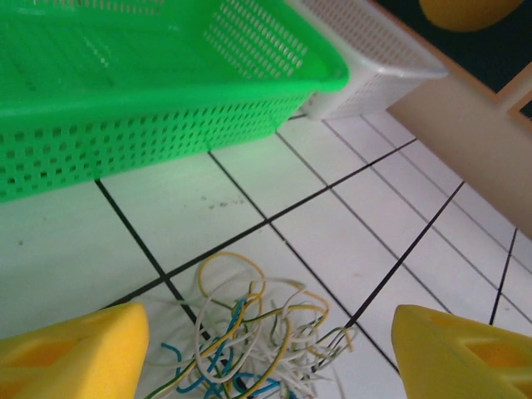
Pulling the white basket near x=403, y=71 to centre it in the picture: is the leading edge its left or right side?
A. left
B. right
A

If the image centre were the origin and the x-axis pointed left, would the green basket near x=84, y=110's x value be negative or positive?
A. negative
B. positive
B

